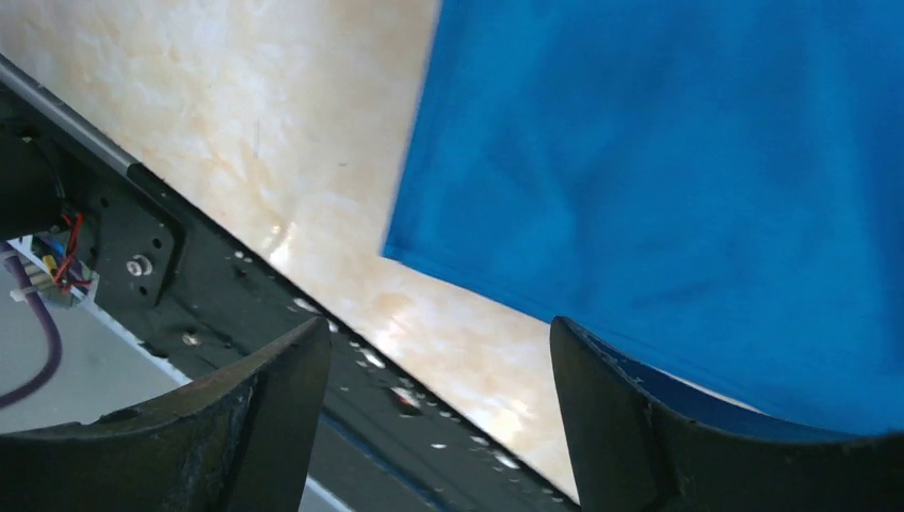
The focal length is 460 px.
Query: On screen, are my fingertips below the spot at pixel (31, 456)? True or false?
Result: False.
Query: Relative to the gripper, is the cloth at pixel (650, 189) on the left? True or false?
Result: false
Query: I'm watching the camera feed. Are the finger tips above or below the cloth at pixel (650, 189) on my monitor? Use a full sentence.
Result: In the camera image, the finger tips are below the cloth at pixel (650, 189).
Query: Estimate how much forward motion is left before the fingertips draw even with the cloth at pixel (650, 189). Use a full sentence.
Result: The remaining forward travel before the fingers are even with the cloth at pixel (650, 189) is 5.7 cm.
